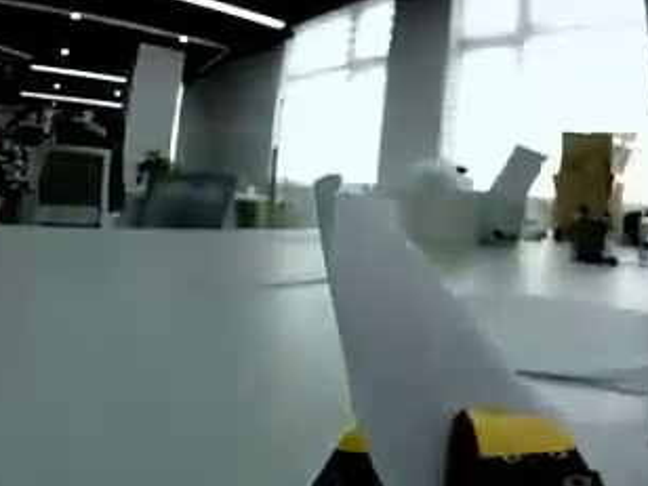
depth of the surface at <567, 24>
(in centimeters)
226.5 centimeters
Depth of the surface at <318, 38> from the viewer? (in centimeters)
435.9 centimeters
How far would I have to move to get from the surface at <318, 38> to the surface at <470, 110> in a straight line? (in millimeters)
2218 millimeters
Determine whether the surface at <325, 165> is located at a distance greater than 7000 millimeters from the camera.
no
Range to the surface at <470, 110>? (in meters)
2.882 meters
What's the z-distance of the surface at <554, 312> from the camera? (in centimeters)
46.8 centimeters
